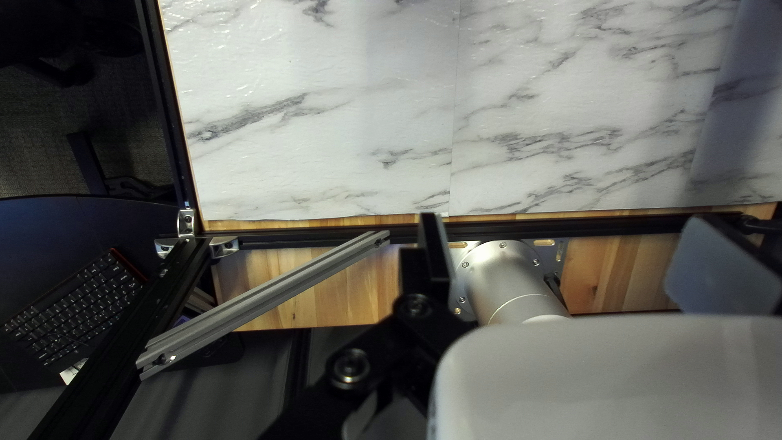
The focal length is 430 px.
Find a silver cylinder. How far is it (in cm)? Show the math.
Pixel: (501, 283)
Edge pixels: (473, 309), (541, 271)
Apparent size = sqrt((541 - 473)^2 + (309 - 271)^2) = 78 px
True size: about 9.3 cm
Distance from the camera = focal length * true size / apparent size = 430 * 9.3 / 78 = 51.3 cm
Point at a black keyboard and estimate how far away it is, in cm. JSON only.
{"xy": [61, 326], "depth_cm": 78.2}
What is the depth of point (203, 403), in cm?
91.7
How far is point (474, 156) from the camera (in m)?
0.52
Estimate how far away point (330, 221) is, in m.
0.54
